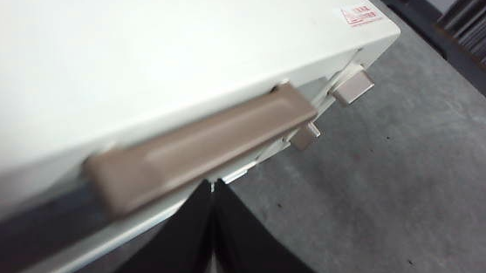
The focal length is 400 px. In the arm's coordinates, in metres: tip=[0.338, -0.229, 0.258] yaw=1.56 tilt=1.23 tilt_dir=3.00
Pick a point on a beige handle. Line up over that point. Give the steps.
Beige handle: at (132, 176)
Where the gripper would land: (191, 229)
Error right in the image ≈ -0.022 m
Error up in the image ≈ 0.024 m
Image right, in the arm's axes = (cos(yaw), sin(yaw)) = (cos(1.56), sin(1.56)) = (0.011, 1.000)
Image up, in the arm's axes = (-sin(yaw), cos(yaw)) = (-1.000, 0.011)
Move = error right × image right + error up × image up = -0.022 × (0.011, 1.000) + 0.024 × (-1.000, 0.011) = (-0.024, -0.022) m
New position = tip + move = (0.338, -0.229) + (-0.024, -0.022) = (0.314, -0.251) m
Length of the move = √((-0.024)² + (-0.022)²) = 0.033 m
Already lined up (within 0.02 m)? 0.033 ≥ 0.02, so no
